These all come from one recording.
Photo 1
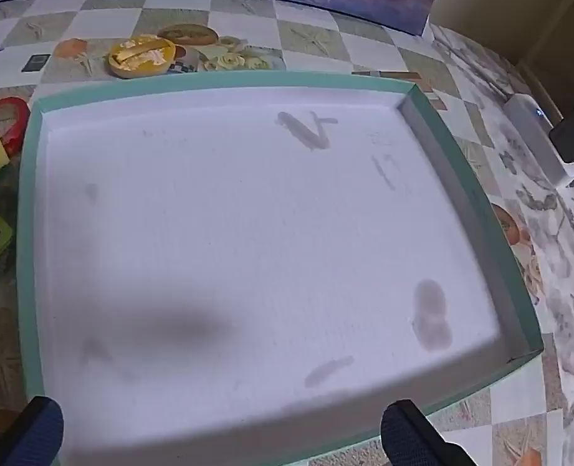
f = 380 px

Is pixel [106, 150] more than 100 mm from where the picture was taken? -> Yes.
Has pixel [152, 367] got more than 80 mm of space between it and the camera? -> Yes.
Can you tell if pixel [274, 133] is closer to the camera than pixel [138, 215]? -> No.
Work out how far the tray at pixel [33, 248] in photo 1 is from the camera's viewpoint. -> 157 mm.
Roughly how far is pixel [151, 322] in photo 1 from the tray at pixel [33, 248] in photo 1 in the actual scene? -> 72 mm.
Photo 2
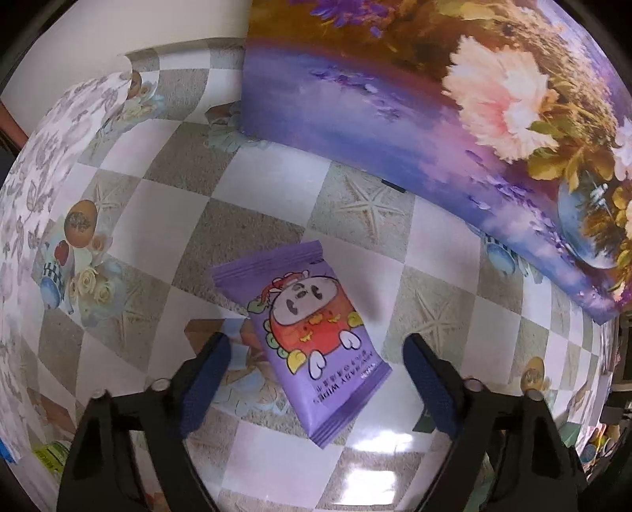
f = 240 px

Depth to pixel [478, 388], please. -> 63 mm.
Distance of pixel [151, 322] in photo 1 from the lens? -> 178 mm.
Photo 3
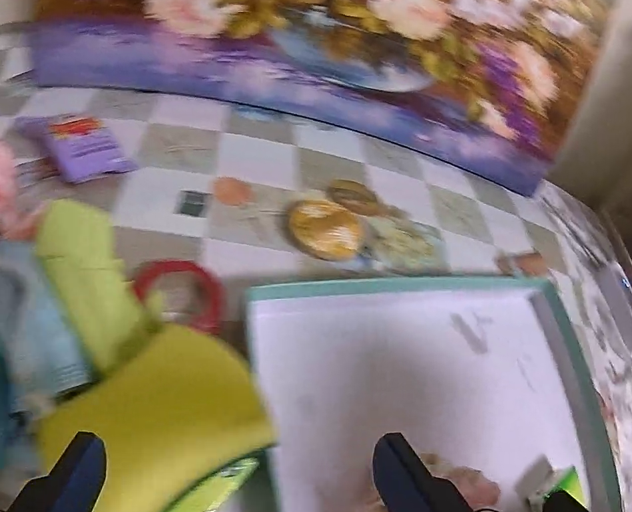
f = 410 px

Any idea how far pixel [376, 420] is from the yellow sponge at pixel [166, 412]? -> 133 mm.
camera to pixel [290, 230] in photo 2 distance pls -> 144 mm.
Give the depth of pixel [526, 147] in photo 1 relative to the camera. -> 372 mm.
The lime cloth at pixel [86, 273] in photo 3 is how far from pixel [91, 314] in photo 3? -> 25 mm.
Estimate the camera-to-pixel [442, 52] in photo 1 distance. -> 415 mm.
